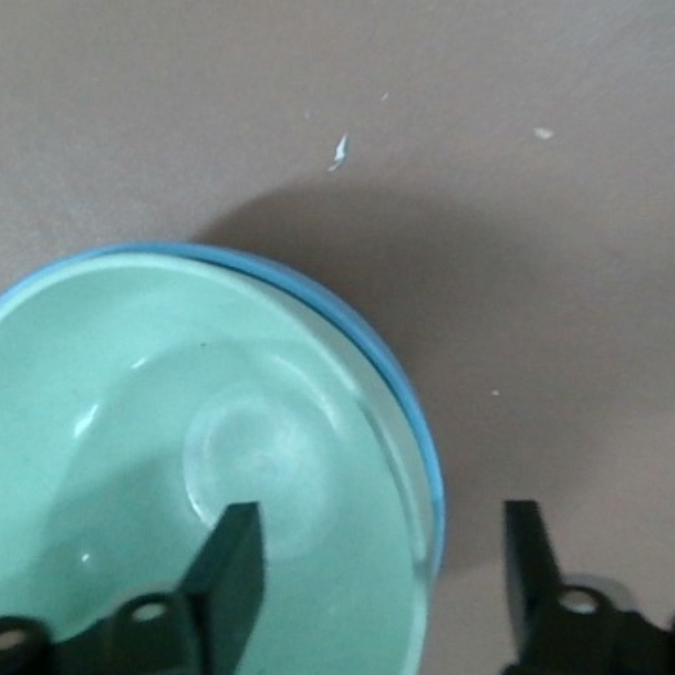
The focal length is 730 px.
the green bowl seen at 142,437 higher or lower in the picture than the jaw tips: higher
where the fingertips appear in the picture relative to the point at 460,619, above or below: above
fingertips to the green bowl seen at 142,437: 8.6 centimeters
